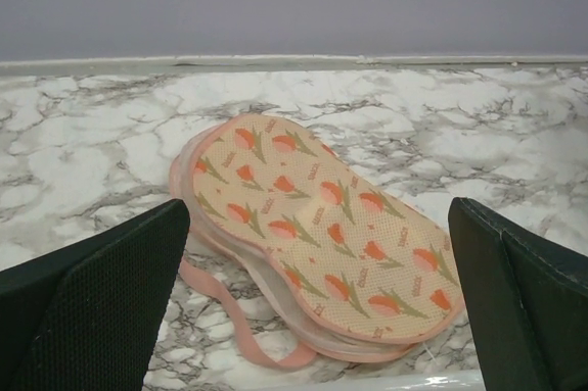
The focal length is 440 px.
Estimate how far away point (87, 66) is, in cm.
57.8
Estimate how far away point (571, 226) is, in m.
0.530
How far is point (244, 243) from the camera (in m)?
0.402
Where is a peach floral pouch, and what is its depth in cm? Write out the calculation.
Location: (346, 258)
Edge pixels: (172, 166), (414, 345)
Apparent size = sqrt((414 - 172)^2 + (345 - 166)^2) = 301 px
Real size: about 29.0 cm
Distance = focal length * real size / apparent size = 440 * 29.0 / 301 = 42.4 cm
